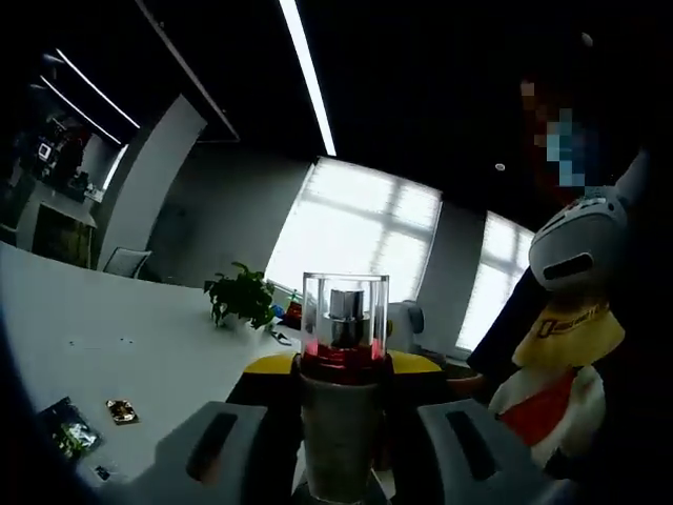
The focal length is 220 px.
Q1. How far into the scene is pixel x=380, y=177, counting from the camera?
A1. 9.3 feet.

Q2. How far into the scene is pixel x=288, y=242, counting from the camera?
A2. 9.0 feet.

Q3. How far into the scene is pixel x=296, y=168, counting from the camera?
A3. 9.6 feet.

